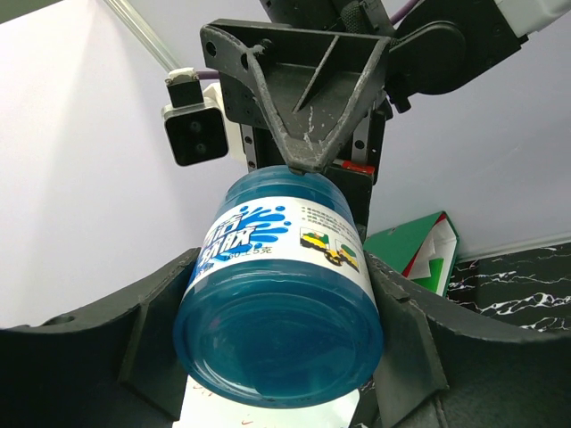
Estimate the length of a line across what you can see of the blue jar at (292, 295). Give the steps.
True size: about 8.6 cm
Endpoints: (256, 404), (330, 182)
Size in pixels = sqrt((330 - 256)^2 + (404 - 182)^2) = 234 px
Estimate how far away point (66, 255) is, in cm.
63.1
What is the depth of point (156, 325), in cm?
9.9
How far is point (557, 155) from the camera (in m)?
0.566
